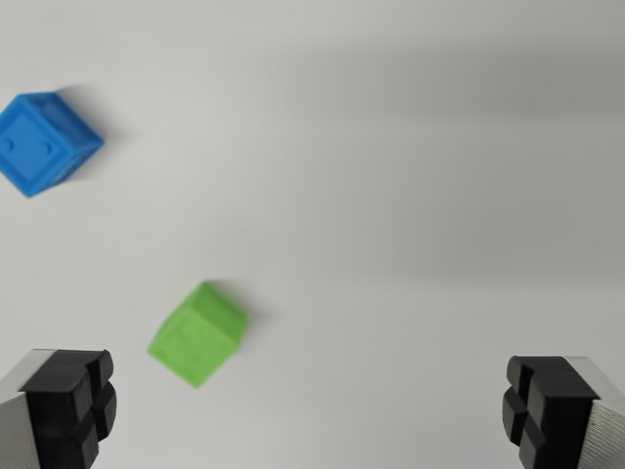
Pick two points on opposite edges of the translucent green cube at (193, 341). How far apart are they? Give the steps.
Physical span ≈ 7.5 cm
Edges: (170, 368), (230, 302)
Apparent span = √((230 − 170)² + (368 − 302)²) = 89 px
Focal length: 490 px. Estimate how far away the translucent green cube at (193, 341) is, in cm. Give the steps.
Distance = focal length × physical span ÷ apparent span = 490 × 7.5 ÷ 89 = 41.3 cm
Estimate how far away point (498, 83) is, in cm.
39.3
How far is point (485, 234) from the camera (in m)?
0.431
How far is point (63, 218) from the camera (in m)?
0.422
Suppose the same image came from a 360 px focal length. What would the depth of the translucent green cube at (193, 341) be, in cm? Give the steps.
Distance = focal length × physical span ÷ apparent span = 360 × 7.5 ÷ 89 = 30.3 cm
